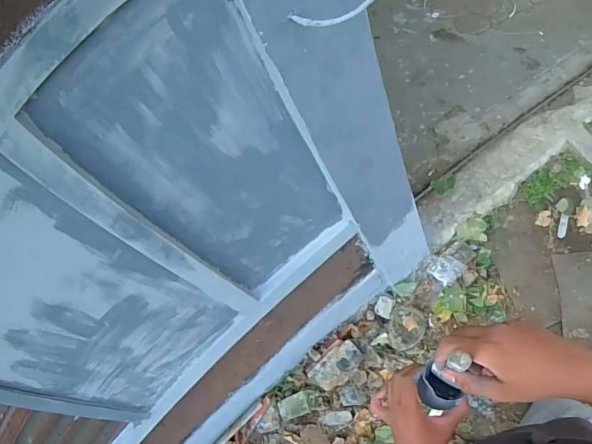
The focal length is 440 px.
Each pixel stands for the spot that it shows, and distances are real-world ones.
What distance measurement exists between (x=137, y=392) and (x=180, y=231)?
1.592 feet

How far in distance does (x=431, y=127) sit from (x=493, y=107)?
28.7 centimetres

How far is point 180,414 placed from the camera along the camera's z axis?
1253 mm

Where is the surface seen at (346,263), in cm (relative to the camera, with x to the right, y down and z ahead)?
(14.9, 12.1, 127.6)

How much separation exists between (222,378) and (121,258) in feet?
2.199

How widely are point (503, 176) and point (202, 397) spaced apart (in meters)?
1.359

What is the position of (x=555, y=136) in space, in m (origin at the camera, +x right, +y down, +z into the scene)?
(1.027, -0.384, 1.537)

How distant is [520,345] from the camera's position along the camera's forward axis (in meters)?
0.343

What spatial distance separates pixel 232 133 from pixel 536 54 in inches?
68.11

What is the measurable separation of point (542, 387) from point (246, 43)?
0.604 m

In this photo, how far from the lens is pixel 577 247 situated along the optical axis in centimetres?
141.4

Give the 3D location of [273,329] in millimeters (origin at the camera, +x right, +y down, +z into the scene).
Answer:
(-75, 314, 1289)

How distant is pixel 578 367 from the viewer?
311 mm

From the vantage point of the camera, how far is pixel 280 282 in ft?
3.708

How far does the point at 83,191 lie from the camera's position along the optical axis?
63.0cm

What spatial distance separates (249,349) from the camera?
1.288 meters

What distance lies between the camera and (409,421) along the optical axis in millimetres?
489

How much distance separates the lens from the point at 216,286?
3.273 ft
